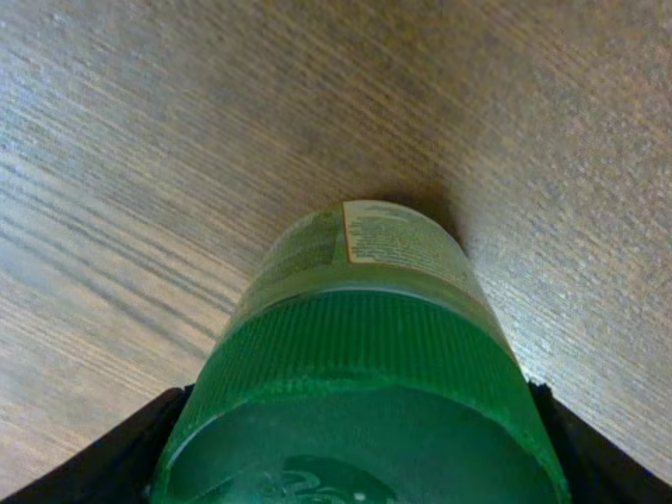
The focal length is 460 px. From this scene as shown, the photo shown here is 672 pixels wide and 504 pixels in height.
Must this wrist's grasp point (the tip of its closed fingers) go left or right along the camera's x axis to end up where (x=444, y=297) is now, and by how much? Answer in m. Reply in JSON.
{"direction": "right", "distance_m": 0.017}

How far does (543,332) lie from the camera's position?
14.7cm

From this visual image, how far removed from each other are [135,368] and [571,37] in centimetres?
17.3

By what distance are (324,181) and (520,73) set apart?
0.199ft

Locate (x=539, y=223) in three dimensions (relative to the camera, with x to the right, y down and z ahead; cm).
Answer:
(6.1, -0.9, 13.4)

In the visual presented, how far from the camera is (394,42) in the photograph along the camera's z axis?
119mm

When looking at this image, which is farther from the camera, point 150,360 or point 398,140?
point 150,360

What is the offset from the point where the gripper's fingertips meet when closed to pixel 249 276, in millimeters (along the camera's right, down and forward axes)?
(-30, -27, 52)

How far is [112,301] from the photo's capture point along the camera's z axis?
155mm

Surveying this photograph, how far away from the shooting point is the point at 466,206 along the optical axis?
5.25 inches

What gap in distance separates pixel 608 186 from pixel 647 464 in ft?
0.364

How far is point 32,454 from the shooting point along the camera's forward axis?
185 mm

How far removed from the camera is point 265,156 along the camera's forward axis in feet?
0.434

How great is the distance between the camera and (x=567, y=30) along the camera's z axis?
0.375 feet

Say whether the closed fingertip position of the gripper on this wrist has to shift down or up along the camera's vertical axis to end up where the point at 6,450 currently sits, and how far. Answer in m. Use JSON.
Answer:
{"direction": "down", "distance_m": 0.045}

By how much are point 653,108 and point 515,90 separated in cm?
3.8

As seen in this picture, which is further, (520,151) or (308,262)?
(520,151)

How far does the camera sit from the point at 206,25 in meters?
0.120

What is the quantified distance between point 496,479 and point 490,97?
0.317ft

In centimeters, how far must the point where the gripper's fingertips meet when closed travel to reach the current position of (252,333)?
3.4

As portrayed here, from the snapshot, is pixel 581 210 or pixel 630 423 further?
pixel 630 423

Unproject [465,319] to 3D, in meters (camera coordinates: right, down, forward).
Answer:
(0.022, 0.012, 0.077)

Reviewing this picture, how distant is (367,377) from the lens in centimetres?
5.8

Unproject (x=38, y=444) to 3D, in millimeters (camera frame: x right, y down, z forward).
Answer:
(-118, 77, 182)

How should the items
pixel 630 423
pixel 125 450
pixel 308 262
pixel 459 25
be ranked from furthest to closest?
1. pixel 630 423
2. pixel 459 25
3. pixel 308 262
4. pixel 125 450

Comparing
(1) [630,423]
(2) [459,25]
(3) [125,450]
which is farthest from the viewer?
(1) [630,423]
